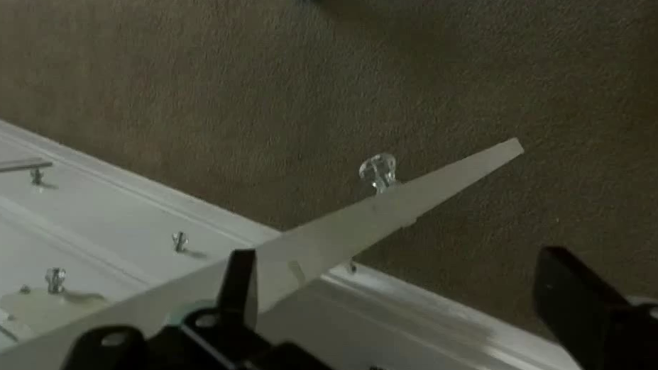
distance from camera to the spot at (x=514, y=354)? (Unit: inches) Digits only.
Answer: 34.2
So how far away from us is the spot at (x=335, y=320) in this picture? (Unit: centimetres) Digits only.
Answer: 93.8
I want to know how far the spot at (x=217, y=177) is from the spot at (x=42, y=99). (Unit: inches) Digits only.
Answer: 26.0
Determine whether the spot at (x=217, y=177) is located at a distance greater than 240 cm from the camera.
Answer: No.
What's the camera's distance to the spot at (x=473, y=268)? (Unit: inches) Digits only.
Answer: 37.7
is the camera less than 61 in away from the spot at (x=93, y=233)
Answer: Yes.
